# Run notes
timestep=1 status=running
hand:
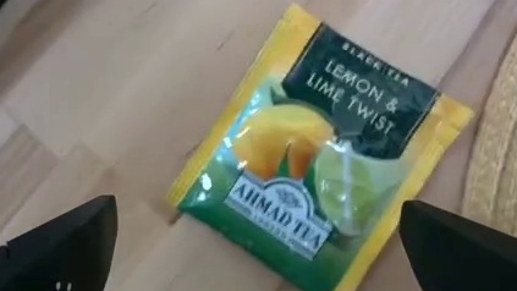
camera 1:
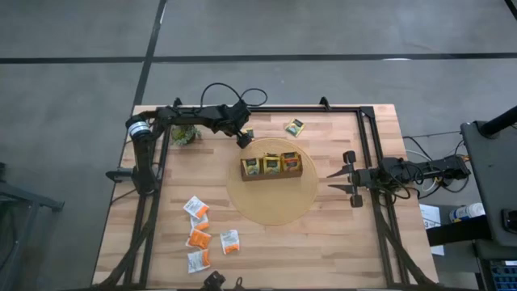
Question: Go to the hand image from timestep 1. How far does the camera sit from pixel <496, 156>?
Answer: 127 mm.

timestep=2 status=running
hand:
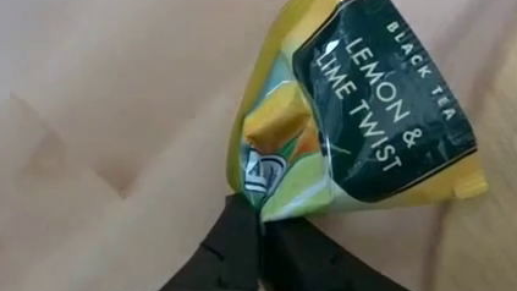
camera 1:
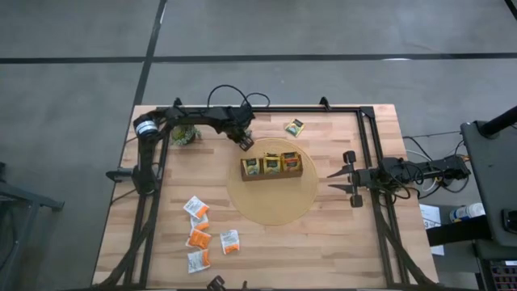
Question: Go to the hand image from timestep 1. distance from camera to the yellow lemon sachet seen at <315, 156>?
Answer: 125 mm.

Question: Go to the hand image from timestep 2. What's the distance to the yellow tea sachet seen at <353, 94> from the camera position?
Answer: 83 mm.

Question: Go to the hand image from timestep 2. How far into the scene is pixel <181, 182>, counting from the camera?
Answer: 106 mm.

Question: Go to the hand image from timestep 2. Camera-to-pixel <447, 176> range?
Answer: 82 mm.

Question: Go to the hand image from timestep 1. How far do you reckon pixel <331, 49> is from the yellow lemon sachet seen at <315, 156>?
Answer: 34 mm.

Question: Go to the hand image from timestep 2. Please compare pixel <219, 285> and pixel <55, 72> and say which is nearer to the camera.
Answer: Pixel <219, 285>.

